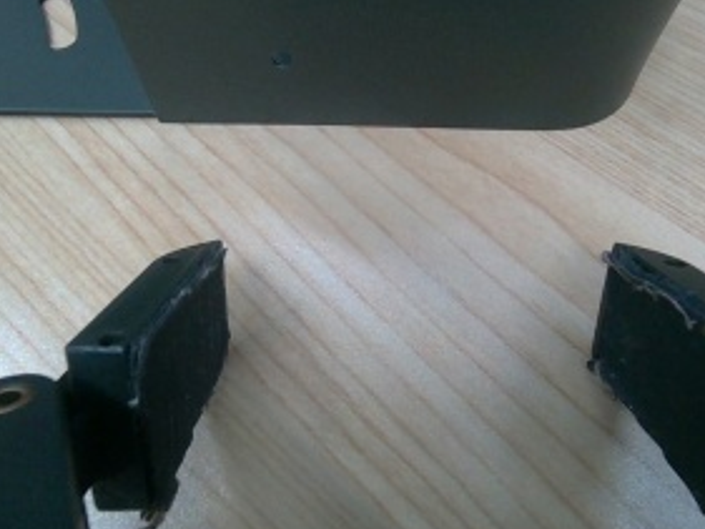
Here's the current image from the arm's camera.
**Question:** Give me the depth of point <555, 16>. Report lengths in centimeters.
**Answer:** It's 10.3 cm away.

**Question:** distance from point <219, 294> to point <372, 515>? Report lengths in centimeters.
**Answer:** They're about 4.5 cm apart.

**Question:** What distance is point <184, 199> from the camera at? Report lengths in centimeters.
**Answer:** The camera is 12.2 cm from point <184, 199>.

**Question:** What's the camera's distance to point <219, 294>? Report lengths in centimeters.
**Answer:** Looks like 8.8 cm.

